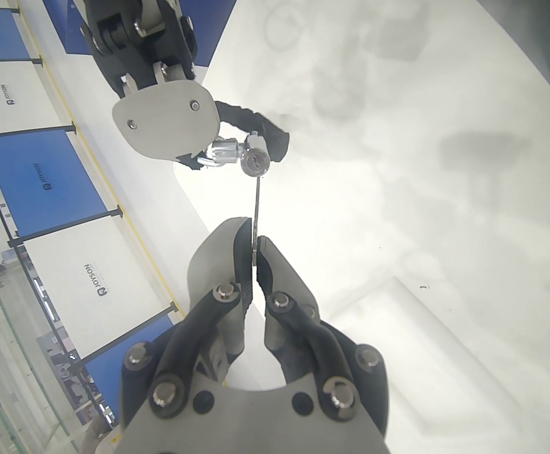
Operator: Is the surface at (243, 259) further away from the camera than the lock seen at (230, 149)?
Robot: No.
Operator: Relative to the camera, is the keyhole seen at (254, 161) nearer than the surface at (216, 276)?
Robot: No.
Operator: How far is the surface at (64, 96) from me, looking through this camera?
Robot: 304 centimetres.
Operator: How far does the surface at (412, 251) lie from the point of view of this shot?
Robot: 34 centimetres.
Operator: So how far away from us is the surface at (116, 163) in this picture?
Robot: 259 centimetres.
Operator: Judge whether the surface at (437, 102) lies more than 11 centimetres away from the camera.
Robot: Yes.
